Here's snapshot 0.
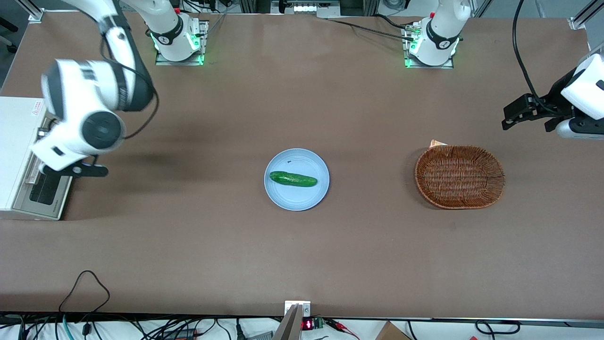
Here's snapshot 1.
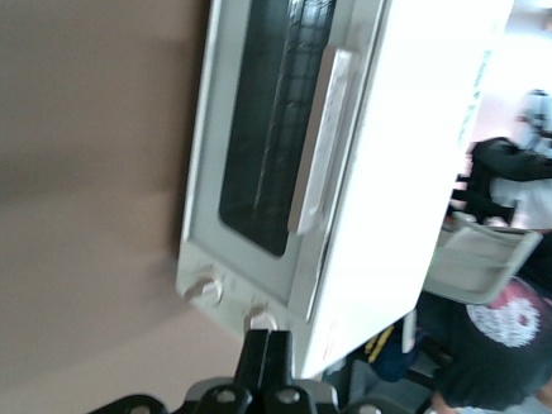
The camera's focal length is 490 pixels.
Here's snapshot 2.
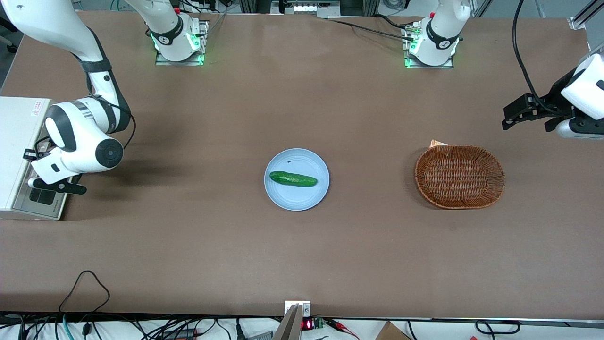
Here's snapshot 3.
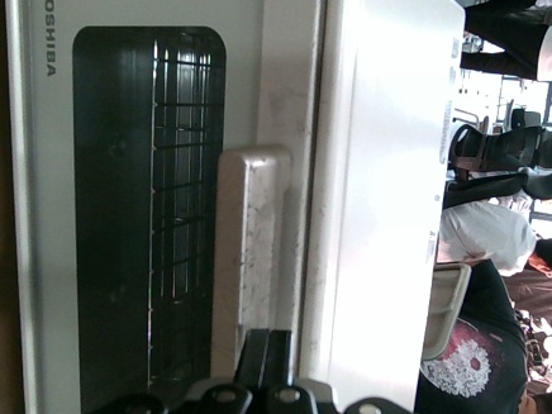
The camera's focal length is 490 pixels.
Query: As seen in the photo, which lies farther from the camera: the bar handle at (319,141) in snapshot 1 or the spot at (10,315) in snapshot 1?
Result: That's the spot at (10,315) in snapshot 1.
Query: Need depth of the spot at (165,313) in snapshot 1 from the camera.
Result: Somewhere near 22.3 inches.
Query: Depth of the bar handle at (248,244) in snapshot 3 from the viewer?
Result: Depth: 6.4 inches.
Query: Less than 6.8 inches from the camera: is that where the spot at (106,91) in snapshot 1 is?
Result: no
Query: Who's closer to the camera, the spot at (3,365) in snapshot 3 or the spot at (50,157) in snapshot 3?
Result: The spot at (50,157) in snapshot 3 sits closer.
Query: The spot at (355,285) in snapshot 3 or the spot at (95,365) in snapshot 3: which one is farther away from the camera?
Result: That would be the spot at (95,365) in snapshot 3.
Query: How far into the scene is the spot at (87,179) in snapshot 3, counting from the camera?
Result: Looks like 10.0 inches.
